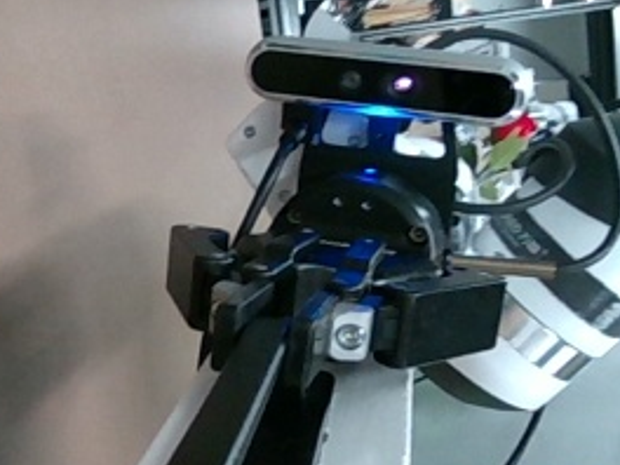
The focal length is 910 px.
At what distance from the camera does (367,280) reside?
0.313 metres

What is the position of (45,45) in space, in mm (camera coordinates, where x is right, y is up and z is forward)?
(-157, 111, 530)

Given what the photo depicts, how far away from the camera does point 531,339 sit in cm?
53.0

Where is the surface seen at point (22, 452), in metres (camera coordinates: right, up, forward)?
(-0.146, -0.111, 0.444)

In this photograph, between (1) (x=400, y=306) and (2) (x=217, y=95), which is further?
(2) (x=217, y=95)

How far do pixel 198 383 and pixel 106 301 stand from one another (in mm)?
348

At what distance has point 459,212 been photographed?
0.375m

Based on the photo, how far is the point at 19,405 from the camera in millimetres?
446

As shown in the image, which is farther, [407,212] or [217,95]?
[217,95]

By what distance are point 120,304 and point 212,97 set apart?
0.433m

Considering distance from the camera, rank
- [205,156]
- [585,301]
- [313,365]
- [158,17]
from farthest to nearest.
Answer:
[205,156] → [158,17] → [585,301] → [313,365]

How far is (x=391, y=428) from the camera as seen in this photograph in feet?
0.886

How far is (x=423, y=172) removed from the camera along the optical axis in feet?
1.172

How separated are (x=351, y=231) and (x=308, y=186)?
1.01 inches

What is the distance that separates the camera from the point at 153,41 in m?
0.775

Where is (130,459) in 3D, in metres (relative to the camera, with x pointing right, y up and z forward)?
(-0.123, -0.155, 0.607)

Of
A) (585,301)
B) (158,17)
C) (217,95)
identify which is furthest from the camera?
(217,95)

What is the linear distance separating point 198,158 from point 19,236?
1.464 ft

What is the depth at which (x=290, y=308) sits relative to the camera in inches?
11.50

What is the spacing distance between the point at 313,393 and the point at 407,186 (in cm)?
10.1

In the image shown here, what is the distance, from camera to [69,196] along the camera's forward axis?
1.793 feet

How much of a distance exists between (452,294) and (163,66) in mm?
544

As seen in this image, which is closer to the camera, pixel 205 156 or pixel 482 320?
pixel 482 320
